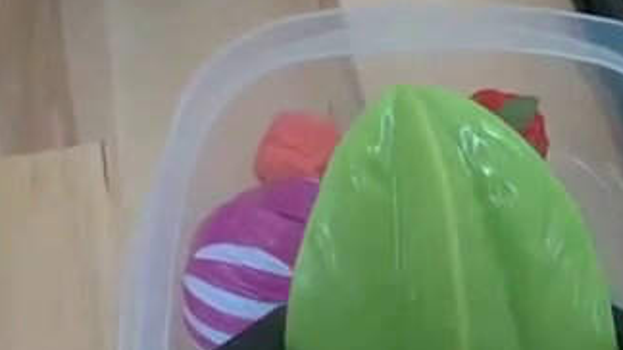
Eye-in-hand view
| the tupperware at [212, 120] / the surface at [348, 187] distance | 0.094 metres |
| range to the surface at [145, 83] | 0.236 metres |
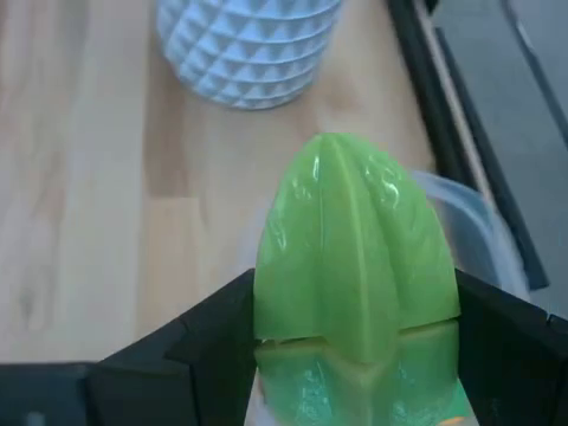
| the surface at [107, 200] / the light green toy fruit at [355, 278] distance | 0.214 metres |
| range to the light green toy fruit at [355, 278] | 0.082 metres |
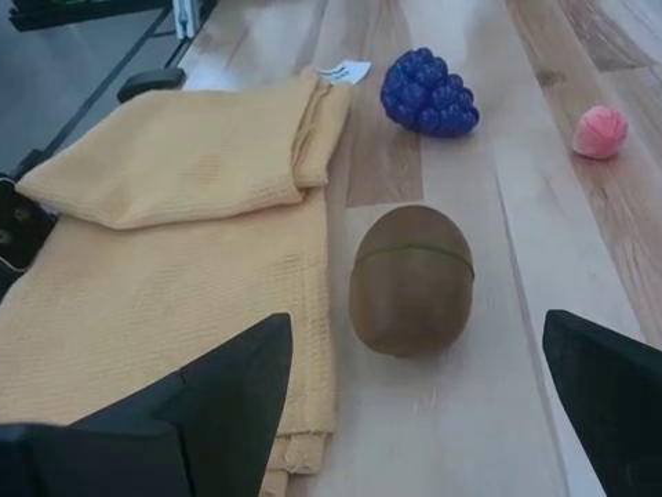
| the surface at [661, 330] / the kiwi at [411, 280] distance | 0.109 metres |
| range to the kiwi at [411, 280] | 0.167 metres |
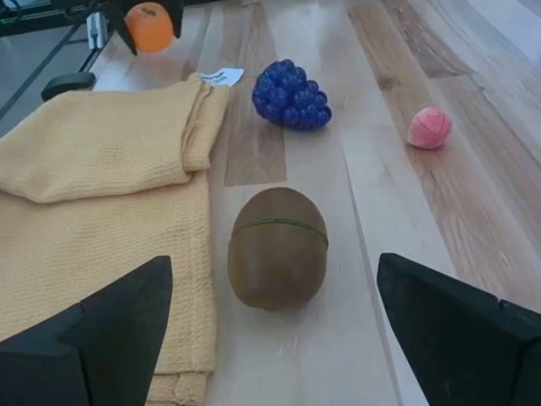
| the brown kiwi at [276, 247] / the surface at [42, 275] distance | 0.154 metres |
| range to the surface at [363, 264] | 0.212 metres |
